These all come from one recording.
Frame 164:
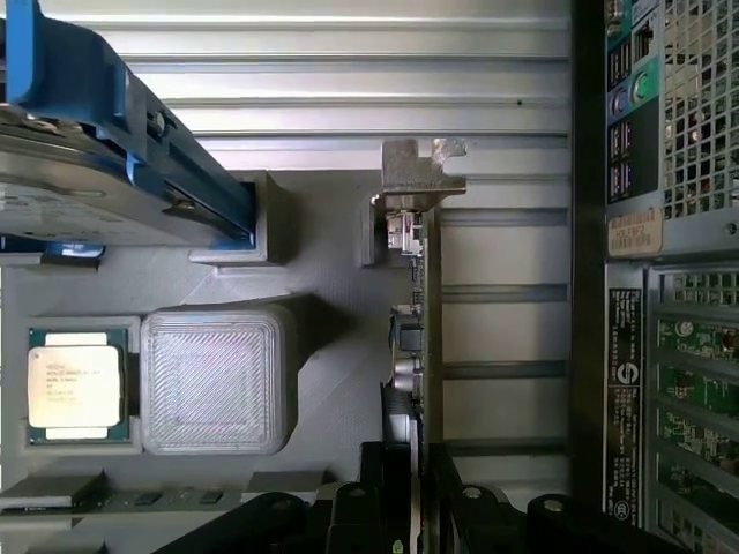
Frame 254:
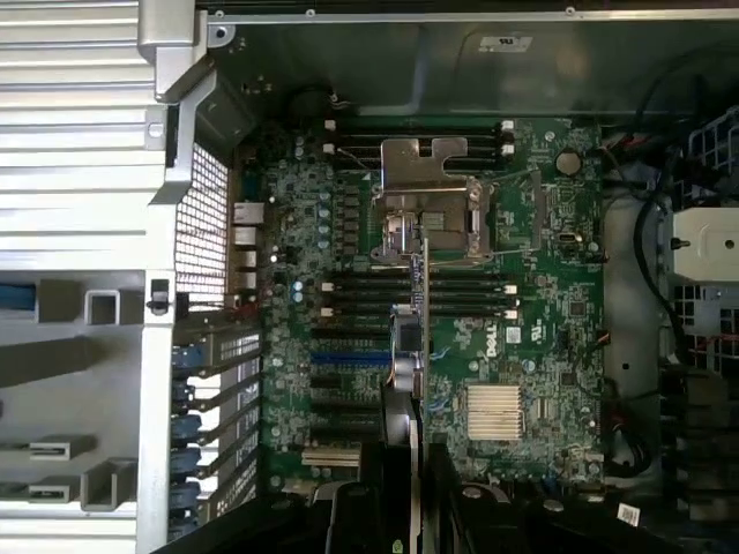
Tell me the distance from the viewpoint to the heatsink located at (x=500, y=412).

About 36.5 centimeters from the camera.

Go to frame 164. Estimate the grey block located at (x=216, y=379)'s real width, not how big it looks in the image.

Best guess: 2.9 centimeters.

